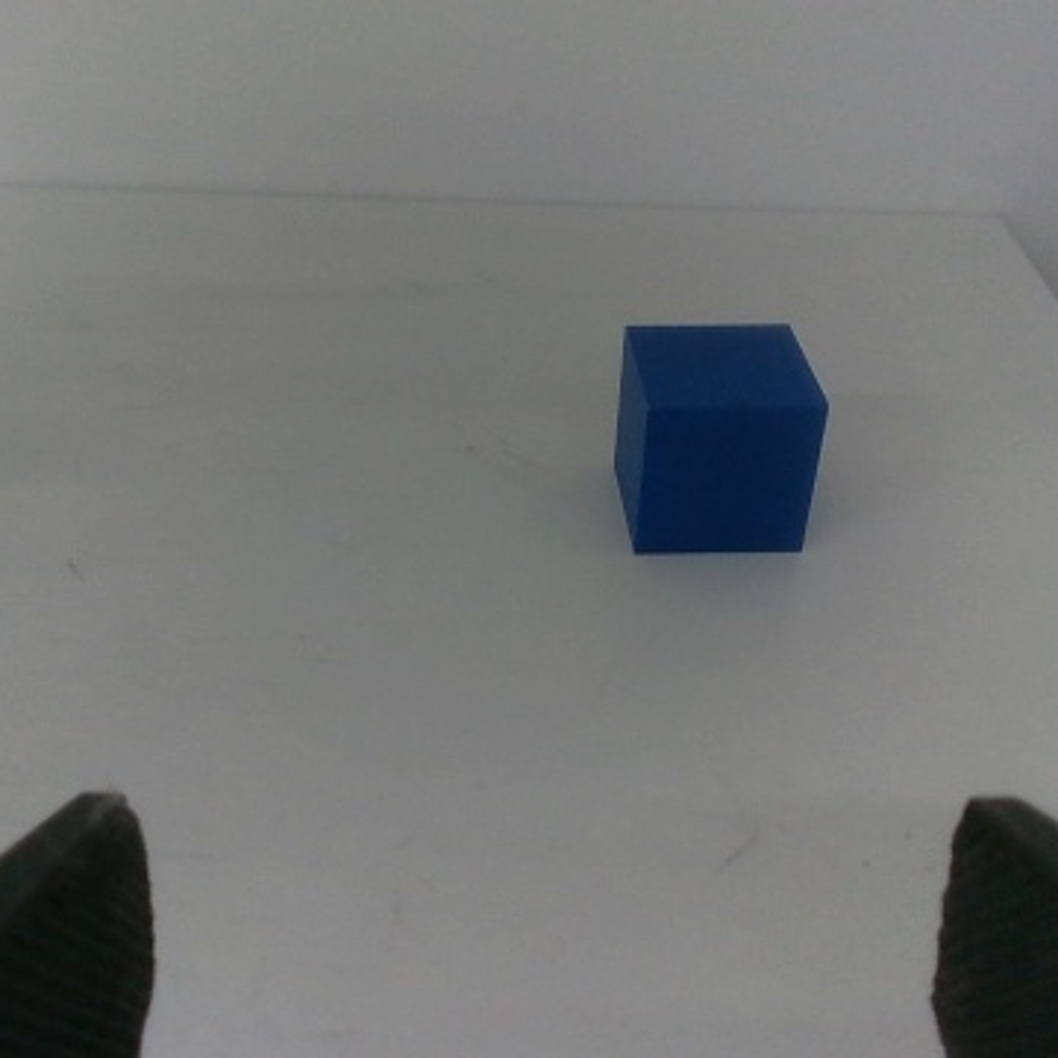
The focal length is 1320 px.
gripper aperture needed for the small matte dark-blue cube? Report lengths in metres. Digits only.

0.060

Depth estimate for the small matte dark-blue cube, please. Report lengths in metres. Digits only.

0.376

